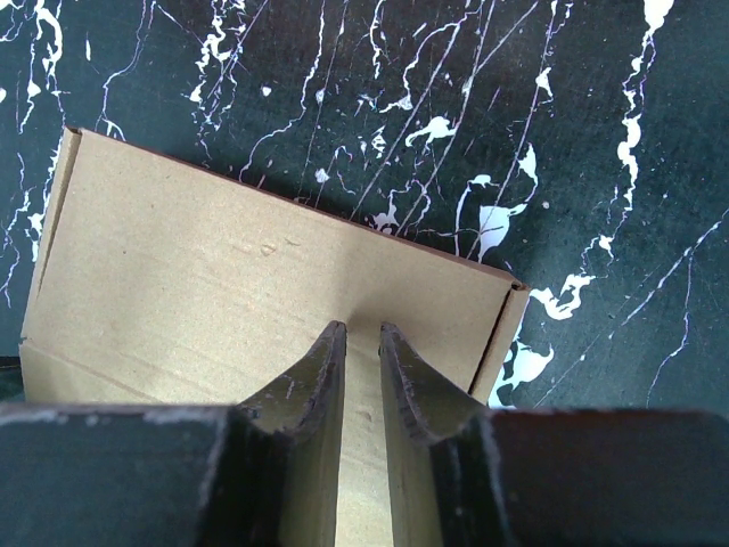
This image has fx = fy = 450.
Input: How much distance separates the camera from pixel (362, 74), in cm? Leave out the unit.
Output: 19.8
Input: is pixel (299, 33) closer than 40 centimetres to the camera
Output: yes
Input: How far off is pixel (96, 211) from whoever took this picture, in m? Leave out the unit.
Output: 0.172
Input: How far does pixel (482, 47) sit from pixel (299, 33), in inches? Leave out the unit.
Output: 3.3
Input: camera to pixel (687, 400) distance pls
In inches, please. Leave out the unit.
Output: 7.1
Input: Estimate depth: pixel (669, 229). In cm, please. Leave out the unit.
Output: 17.7
